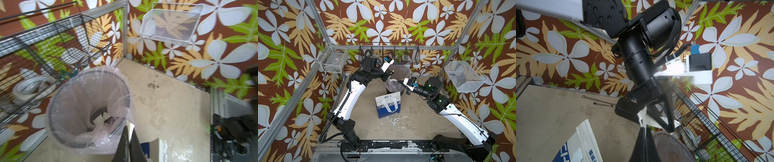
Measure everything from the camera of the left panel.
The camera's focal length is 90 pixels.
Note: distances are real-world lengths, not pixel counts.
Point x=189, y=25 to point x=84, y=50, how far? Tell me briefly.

The Euclidean distance from point x=189, y=25 to point x=84, y=50 measures 59.3 cm.

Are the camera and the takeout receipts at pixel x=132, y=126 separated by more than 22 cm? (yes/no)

no

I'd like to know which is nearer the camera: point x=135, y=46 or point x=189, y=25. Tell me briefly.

Depth-wise, of point x=135, y=46 and point x=189, y=25, the nearer is point x=189, y=25.

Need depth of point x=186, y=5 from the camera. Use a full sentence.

In this image, the depth of point x=186, y=5 is roughly 46.1 cm.

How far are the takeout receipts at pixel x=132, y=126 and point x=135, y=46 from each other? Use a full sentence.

The actual distance between the takeout receipts at pixel x=132, y=126 and point x=135, y=46 is close to 76.8 cm.

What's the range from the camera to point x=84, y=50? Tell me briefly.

Looking through the camera, point x=84, y=50 is about 48.9 cm away.

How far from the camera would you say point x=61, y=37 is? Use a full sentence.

From the viewpoint of this photo, point x=61, y=37 is 36.5 cm away.

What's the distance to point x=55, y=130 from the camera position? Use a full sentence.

Seen from the camera, point x=55, y=130 lies at a depth of 22.1 cm.

